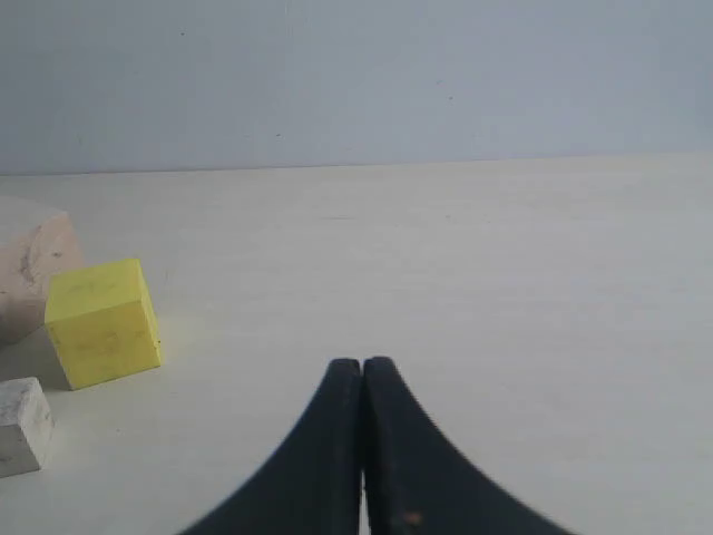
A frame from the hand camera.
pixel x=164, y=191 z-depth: 65 cm.
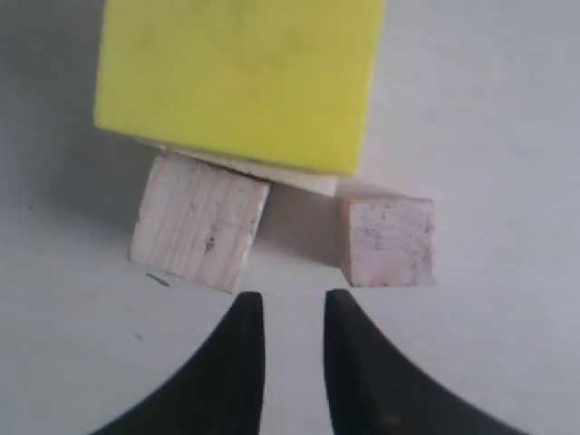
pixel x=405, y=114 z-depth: 24 cm.
